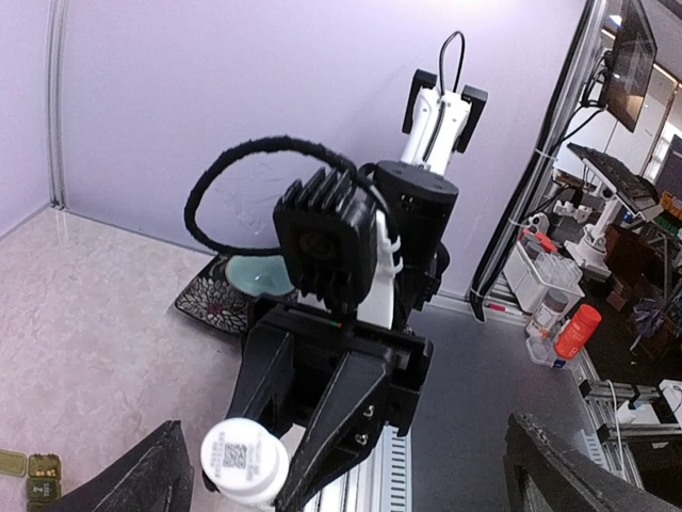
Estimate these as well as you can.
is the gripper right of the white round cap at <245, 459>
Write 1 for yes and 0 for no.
1

